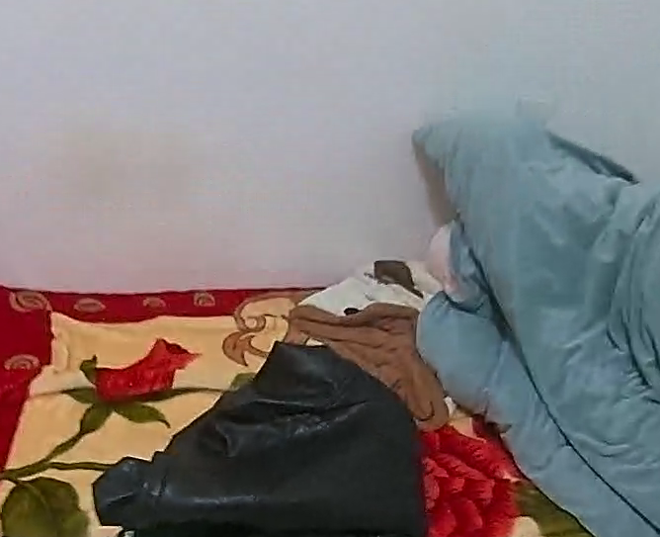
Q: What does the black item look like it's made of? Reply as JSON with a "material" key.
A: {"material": "leather or faux leather"}
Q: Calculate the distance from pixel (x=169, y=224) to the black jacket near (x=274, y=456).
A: 614 mm
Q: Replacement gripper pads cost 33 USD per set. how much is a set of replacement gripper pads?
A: A set costs 33 USD.
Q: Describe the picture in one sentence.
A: A shiny black garment and a brown cloth lie on a red and cream floral blanket, with a puffy blue quilt piled on the right against a pale wall.
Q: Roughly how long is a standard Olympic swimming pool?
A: An Olympic pool is 50 metres long.
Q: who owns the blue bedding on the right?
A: I can't tell who owns it from a photo.
